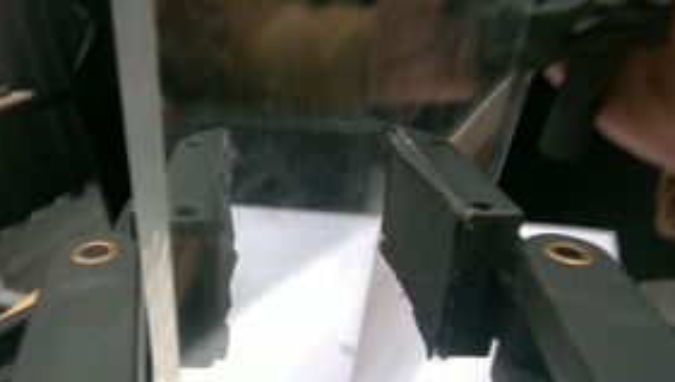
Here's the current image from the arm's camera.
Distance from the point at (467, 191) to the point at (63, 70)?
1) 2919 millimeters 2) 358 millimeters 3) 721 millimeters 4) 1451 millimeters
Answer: 1
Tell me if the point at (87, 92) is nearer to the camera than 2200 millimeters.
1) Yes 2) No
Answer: 1
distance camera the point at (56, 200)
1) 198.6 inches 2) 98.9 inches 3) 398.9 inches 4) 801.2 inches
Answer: 2
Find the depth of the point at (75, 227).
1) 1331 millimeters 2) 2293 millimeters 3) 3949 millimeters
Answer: 2
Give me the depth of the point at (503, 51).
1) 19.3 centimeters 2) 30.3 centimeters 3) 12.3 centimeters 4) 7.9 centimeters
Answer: 1
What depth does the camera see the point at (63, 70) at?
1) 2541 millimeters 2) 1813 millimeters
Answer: 1
